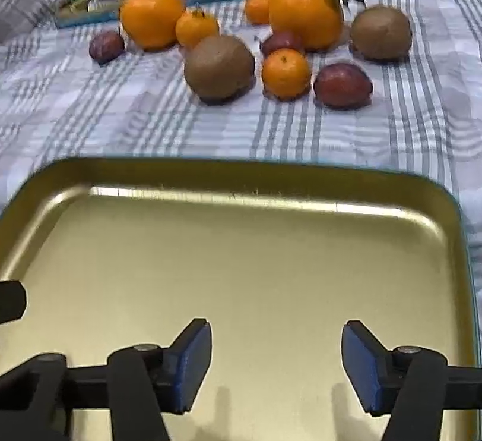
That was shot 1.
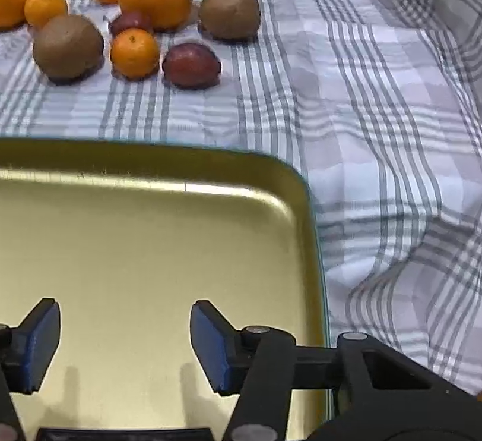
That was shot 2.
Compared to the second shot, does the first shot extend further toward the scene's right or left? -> Left.
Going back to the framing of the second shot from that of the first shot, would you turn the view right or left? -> Right.
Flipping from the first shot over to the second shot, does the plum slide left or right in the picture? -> Left.
